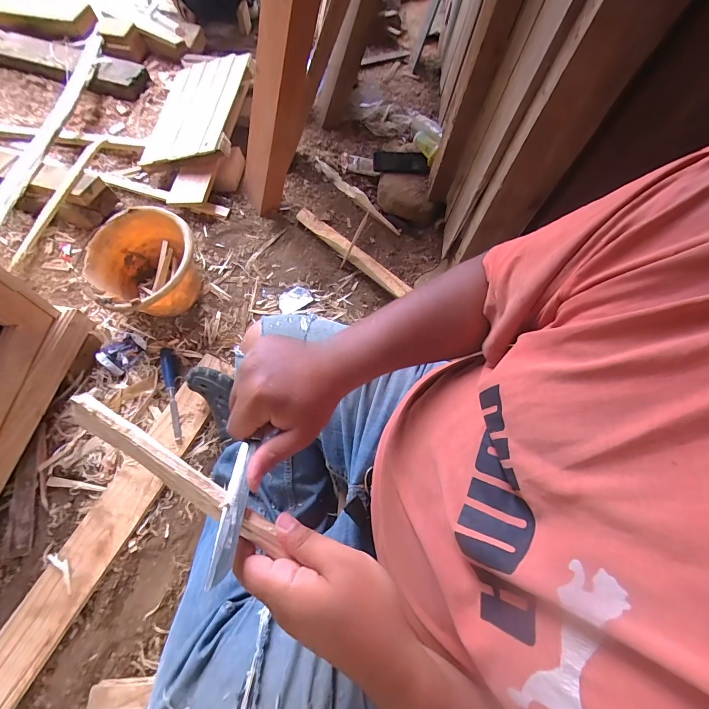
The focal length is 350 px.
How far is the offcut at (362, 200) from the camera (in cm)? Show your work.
Edges: (314, 160), (399, 231)
Real span ~ 33.0 cm
Apparent span = sqrt((399 - 314)**2 + (231 - 160)**2) = 111 px
Depth = focal length * real span / apparent span = 350 * 33.0 / 111 = 104.1 cm
